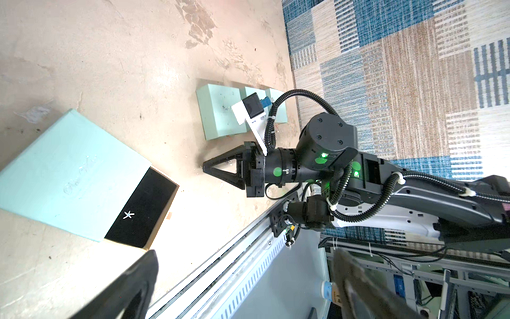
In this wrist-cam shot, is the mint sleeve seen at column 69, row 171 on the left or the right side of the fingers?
left

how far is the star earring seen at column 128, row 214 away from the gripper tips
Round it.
18 cm

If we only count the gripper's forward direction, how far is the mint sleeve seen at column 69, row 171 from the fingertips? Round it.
7 cm

